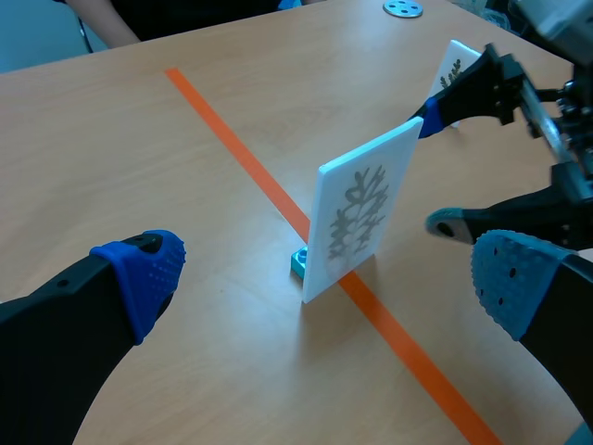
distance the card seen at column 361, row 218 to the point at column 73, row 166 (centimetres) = 31.5
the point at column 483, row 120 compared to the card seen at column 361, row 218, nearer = card seen at column 361, row 218
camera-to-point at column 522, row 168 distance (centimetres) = 42.5
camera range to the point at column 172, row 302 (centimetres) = 30.3
